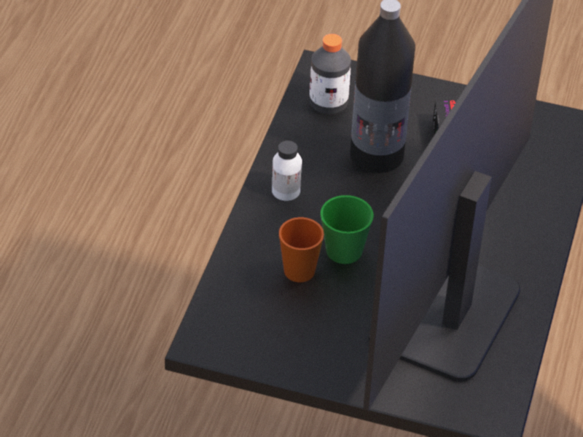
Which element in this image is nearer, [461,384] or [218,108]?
[461,384]

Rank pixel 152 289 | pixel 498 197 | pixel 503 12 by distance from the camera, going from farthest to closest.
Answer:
pixel 503 12 > pixel 152 289 > pixel 498 197

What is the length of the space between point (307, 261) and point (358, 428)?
3.511 ft

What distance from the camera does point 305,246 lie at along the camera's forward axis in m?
2.722

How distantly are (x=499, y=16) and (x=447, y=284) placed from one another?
2026 millimetres

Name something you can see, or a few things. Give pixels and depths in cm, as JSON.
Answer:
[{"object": "bottle", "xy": [382, 92], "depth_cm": 275.6}, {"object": "monitor", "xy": [454, 218], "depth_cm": 248.1}]

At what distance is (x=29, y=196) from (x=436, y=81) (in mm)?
1373

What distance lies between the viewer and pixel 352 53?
4.490m

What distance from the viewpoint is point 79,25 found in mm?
4534

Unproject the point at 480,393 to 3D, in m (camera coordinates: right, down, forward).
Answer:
(0.272, 0.252, 2.573)

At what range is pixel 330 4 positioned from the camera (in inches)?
182.03

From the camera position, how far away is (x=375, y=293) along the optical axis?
223.6 centimetres

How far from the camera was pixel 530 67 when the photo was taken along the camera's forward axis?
2.605 meters

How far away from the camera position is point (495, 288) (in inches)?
106.41

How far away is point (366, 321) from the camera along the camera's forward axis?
2.662 metres

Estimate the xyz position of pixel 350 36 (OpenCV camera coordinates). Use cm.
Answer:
(15.1, -46.1, 453.5)

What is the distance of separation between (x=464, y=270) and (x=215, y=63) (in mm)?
2001
